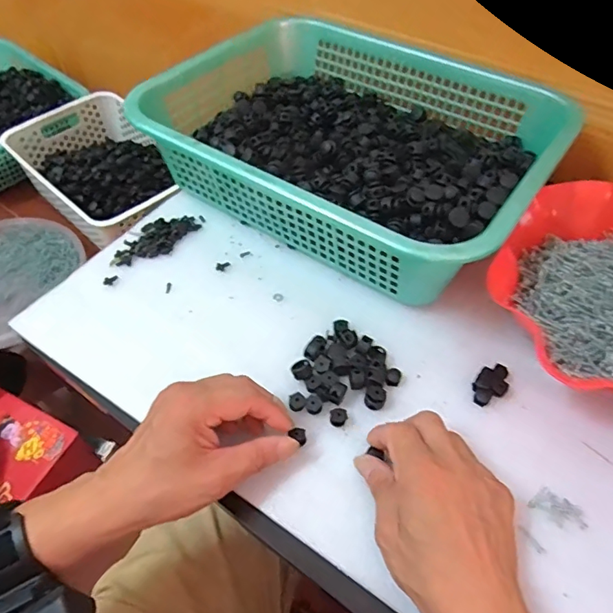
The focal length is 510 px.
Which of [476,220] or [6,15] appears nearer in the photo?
[476,220]

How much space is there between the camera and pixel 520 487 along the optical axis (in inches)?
14.49

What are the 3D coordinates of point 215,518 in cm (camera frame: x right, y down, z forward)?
(-8.7, 20.2, 48.6)

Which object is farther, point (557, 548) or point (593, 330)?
point (593, 330)

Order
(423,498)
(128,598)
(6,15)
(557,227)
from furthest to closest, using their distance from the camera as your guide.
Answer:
(6,15) → (557,227) → (128,598) → (423,498)

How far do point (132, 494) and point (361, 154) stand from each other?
0.387 m

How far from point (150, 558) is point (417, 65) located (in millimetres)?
596

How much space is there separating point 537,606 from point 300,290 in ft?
1.002

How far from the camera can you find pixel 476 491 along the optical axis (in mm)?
314

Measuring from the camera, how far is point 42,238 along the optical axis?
0.817 meters

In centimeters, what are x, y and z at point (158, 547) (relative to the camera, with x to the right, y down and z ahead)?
(-13.8, 22.4, 47.3)

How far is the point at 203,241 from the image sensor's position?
0.526 m

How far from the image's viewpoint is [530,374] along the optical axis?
1.379 feet

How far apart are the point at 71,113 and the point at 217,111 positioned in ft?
1.509

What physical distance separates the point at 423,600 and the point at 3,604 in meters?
0.250

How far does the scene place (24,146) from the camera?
0.888m

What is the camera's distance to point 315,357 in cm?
42.7

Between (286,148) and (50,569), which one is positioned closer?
(50,569)

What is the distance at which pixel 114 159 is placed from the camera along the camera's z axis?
86.3cm

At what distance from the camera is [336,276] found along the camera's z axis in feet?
1.633

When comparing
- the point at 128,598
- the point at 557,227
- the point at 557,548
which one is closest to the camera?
the point at 557,548

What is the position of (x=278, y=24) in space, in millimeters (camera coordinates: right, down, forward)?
(-35, -348, 628)

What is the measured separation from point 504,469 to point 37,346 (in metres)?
0.410
